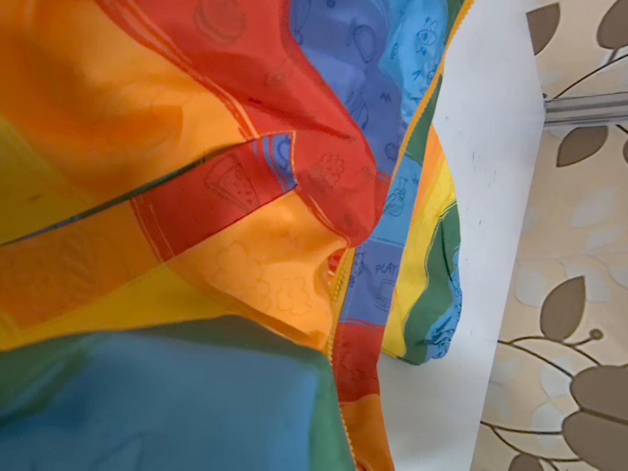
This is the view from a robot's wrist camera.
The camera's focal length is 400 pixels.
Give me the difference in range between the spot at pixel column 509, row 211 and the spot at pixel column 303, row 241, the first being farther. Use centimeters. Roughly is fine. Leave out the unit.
47
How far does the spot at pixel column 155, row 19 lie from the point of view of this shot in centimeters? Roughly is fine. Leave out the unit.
10
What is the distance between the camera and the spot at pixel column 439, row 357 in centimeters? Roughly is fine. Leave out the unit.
43
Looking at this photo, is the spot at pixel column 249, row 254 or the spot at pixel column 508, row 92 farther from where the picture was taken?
spot at pixel column 508, row 92
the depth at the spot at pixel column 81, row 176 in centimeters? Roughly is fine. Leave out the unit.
10
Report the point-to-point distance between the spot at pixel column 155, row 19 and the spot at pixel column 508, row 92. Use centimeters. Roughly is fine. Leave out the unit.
56
